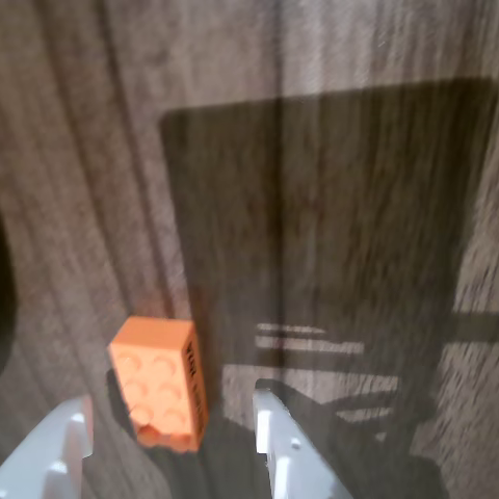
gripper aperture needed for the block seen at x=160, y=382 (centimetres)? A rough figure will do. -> A grasp on the block seen at x=160, y=382 requires a jaw opening of about 2 centimetres.
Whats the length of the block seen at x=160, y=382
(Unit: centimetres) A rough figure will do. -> Measured end to end, the block seen at x=160, y=382 is approximately 4 centimetres.
